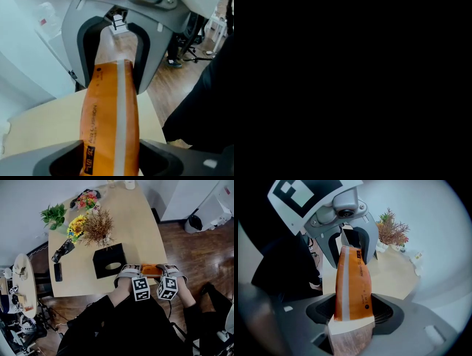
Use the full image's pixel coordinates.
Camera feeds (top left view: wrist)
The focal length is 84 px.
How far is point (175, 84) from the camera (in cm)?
100.3
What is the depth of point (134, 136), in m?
0.077
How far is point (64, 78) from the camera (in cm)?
105.1
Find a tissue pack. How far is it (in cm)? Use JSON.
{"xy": [109, 120], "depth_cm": 8.6}
